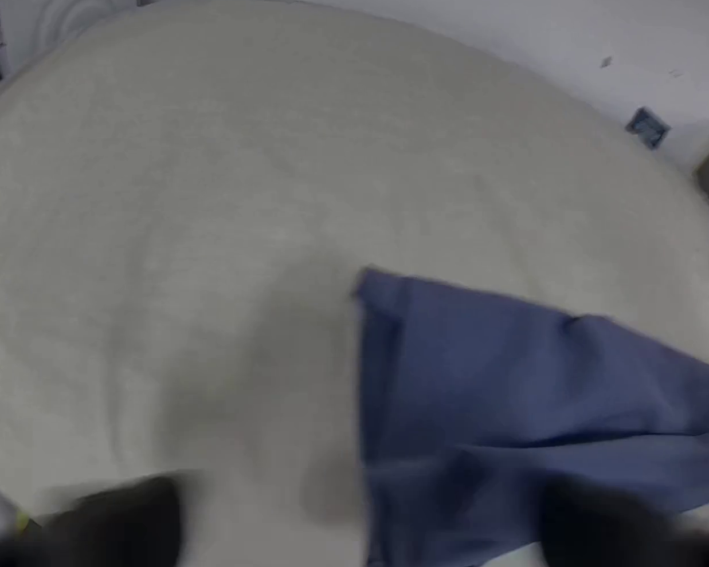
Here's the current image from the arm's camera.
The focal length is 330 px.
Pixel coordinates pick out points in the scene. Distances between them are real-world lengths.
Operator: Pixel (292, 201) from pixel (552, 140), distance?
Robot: 34.5 cm
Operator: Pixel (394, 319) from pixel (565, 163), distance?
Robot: 32.2 cm
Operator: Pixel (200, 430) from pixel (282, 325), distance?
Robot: 6.8 cm
